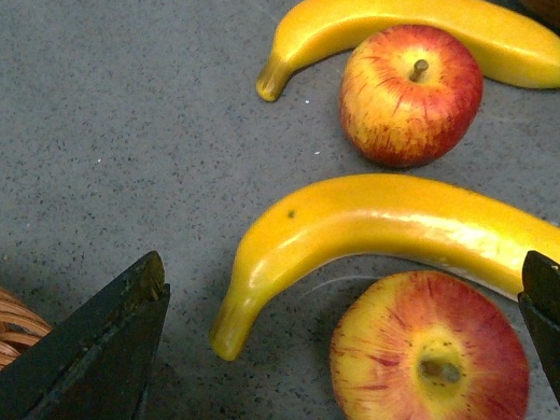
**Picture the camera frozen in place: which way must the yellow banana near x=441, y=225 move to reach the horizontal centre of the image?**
Left

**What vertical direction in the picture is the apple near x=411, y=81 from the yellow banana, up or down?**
Up

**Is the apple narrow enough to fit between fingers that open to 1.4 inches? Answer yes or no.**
No

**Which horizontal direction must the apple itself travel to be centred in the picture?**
Left

